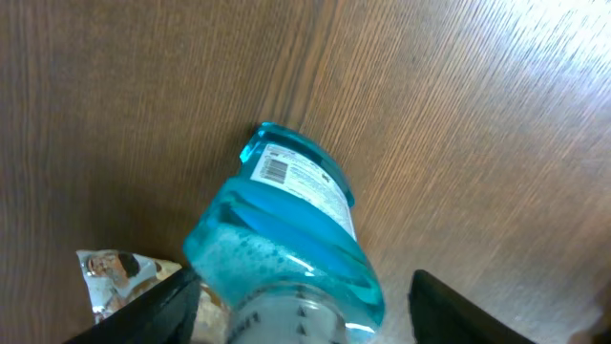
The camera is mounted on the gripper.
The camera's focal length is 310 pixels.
> How much does the wrist need to advance for the fingertips to be even with the blue mouthwash bottle near x=274, y=253?
Roughly 0.005 metres.
> Where does the blue mouthwash bottle near x=274, y=253 sit laterally compared with the fingertips?
0.009 metres left or so.
> Up or down from the gripper's aim in the wrist cam: how far to the blue mouthwash bottle near x=274, y=253?
Approximately 0.008 metres up.
